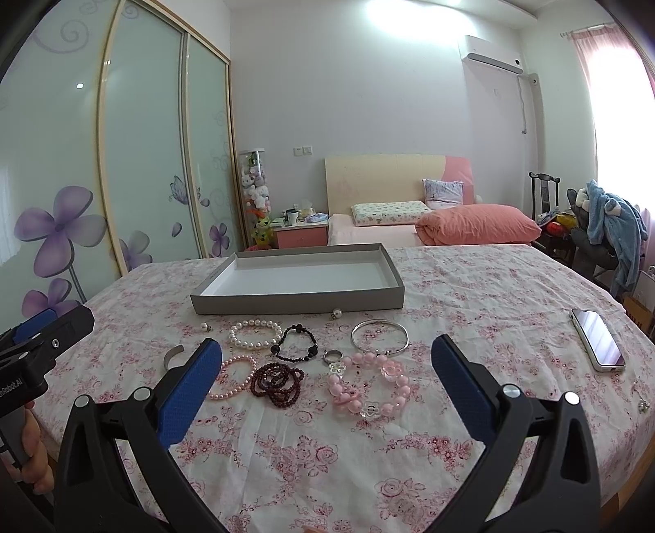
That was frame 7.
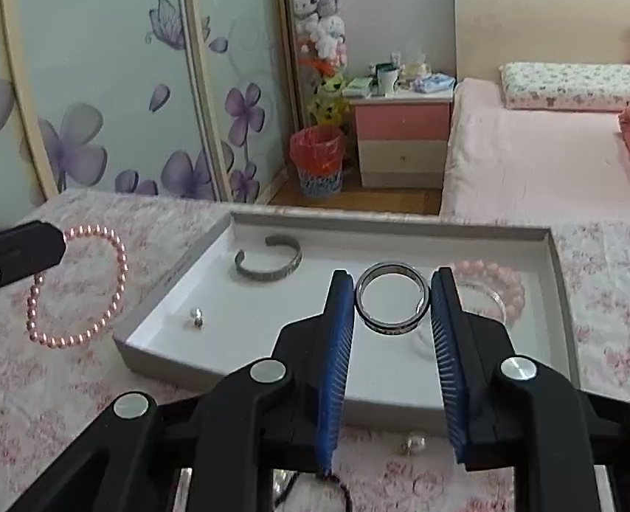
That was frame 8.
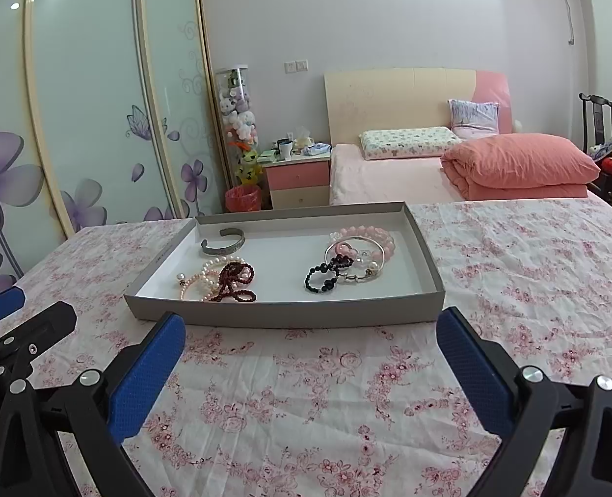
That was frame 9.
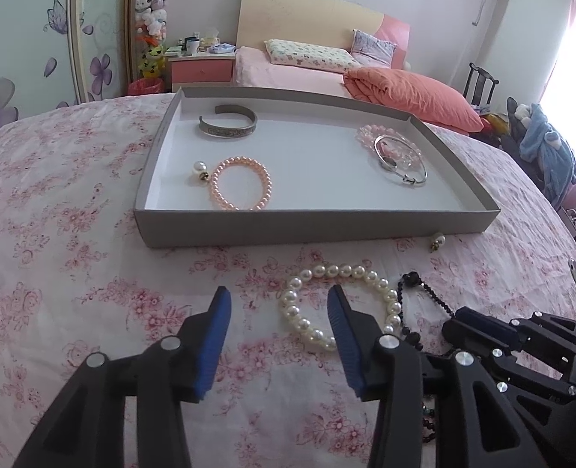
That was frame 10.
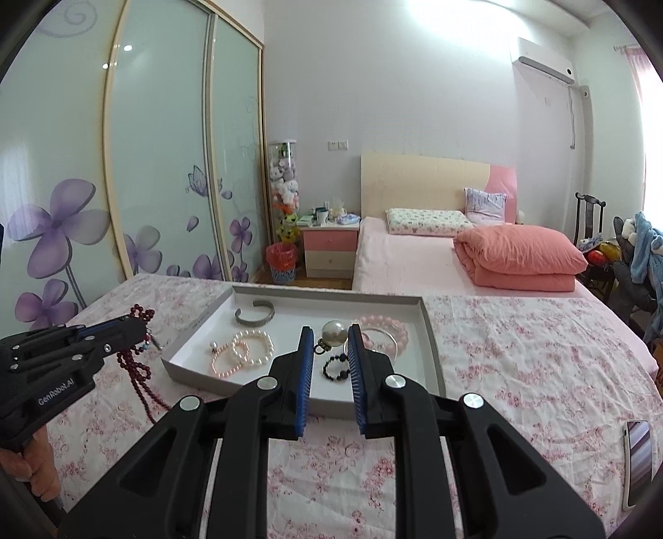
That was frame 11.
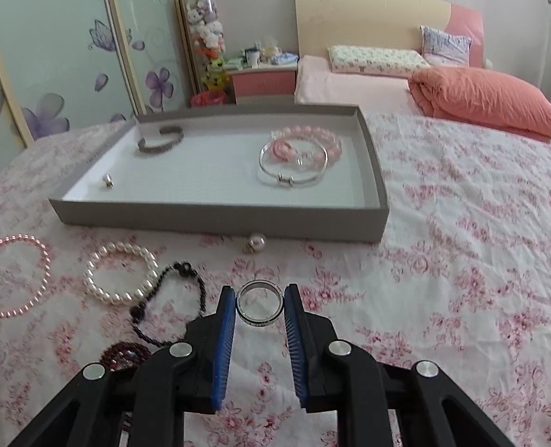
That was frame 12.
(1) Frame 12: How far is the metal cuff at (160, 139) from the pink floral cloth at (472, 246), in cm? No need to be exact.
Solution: Roughly 40 centimeters in a straight line.
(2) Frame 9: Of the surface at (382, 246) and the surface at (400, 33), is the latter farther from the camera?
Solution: yep
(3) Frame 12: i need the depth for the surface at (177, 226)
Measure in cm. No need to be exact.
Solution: Somewhere near 23 centimeters.
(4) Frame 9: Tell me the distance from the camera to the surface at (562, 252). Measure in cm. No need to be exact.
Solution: About 29 centimeters.
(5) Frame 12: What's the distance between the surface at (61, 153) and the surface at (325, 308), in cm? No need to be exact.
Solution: 52 centimeters
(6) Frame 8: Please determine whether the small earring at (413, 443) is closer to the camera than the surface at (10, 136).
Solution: yep
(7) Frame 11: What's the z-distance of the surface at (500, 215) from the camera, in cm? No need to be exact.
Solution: Around 184 centimeters.
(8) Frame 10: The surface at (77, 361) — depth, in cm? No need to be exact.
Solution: Estimated at 10 centimeters.
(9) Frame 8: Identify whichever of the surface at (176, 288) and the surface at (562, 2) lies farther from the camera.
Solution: Probably the surface at (562, 2).
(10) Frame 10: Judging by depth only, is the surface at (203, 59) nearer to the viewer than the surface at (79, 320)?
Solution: nope
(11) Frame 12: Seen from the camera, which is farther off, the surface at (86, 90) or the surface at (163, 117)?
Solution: Probably the surface at (86, 90).
